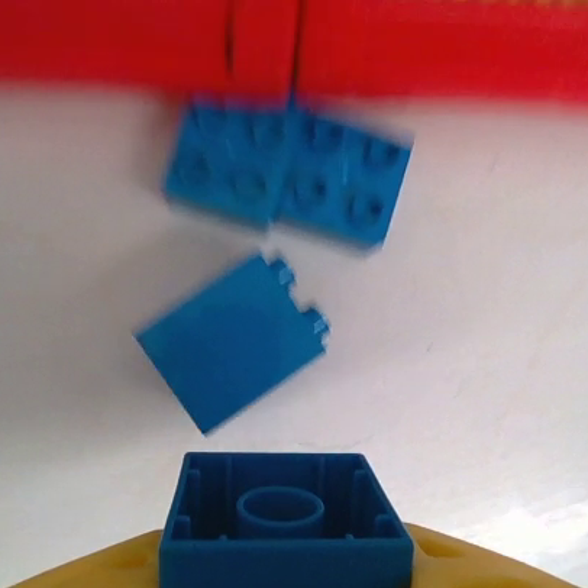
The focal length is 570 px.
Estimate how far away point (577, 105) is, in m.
0.15
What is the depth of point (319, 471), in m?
0.10
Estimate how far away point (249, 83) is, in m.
0.15
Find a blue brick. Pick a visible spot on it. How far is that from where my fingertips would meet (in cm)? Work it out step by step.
Where the fingertips would meet: at (281, 558), depth ≈ 9.4 cm
Blue brick: at (286, 553), depth ≈ 6.8 cm
Forward = object depth − fingertip depth = 6.8 − 9.4 = -2.6 cm
Right of the fingertips ≈ 0.0 cm
Down from the fingertips ≈ -1.0 cm
Distance = √(forward² + right² + down²) = √((-2.6)² + 0.0² + (-1.0)²) = 2.8 cm
